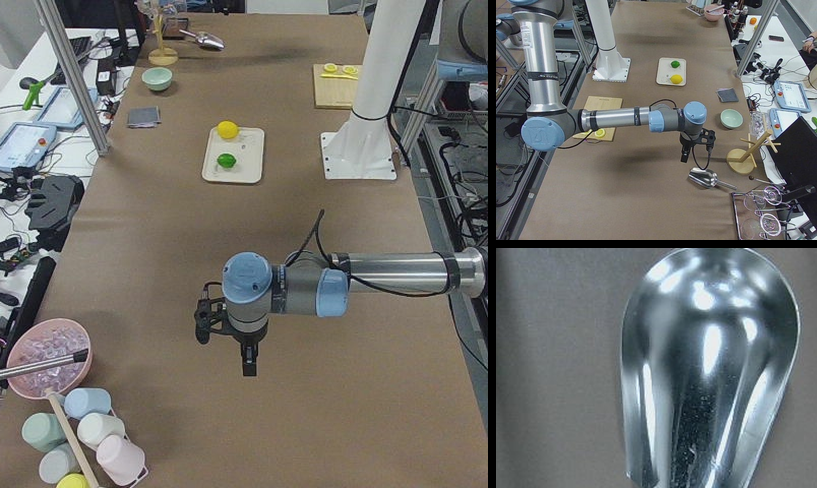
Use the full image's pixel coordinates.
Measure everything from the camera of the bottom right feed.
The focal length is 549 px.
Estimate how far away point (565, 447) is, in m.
0.34
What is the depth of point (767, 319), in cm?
30.1
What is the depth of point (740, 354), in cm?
30.5
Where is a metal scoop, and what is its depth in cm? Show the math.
Location: (709, 404)
Opposite edges: (622, 326), (798, 342)
Size in pixels = √((798 - 622)² + (342 - 326)²) = 177 px
Physical size ≈ 9.7 cm
Depth = focal length · physical size / size in pixels = 549 · 9.7 / 177 = 30.1 cm
